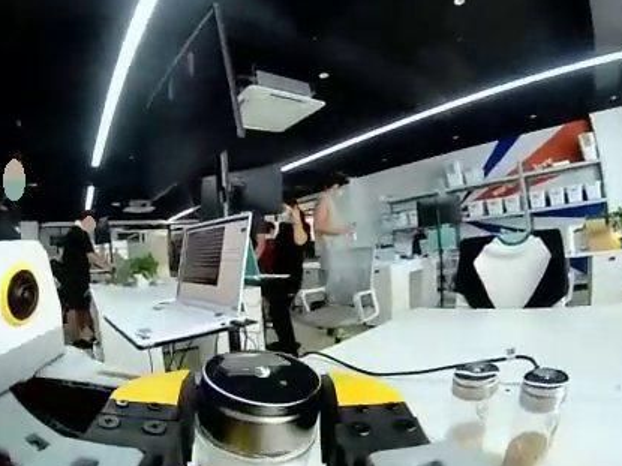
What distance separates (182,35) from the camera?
2.329m

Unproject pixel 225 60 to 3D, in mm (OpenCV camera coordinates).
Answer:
(-164, -360, 569)

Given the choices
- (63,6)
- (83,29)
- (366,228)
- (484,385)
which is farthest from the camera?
(366,228)

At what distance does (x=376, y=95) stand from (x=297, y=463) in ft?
14.000

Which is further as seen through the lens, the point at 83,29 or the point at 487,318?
the point at 83,29

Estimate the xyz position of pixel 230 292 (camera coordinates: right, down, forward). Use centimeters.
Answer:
(-18.8, 14.2, 71.5)

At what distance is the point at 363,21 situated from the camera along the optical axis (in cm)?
245.5

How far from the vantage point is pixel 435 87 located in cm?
361.4

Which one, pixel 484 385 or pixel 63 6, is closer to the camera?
pixel 484 385

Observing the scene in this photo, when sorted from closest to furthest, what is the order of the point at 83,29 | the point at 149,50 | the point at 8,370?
1. the point at 8,370
2. the point at 83,29
3. the point at 149,50

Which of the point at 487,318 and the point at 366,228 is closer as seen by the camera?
the point at 487,318

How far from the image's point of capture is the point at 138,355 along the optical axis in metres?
1.672

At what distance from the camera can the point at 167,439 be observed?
0.058m

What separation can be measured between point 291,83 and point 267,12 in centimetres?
84.7

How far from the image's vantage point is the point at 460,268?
1.151 m

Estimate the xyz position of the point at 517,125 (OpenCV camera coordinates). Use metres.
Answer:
(3.625, -1.781, 4.338)

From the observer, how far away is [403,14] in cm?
233.7

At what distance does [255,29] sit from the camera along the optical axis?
8.047ft

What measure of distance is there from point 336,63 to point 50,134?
3944 mm

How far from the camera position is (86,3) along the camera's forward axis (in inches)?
59.25

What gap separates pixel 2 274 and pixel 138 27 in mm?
2261

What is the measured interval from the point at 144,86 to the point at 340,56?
2209mm

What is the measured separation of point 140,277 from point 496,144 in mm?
5601
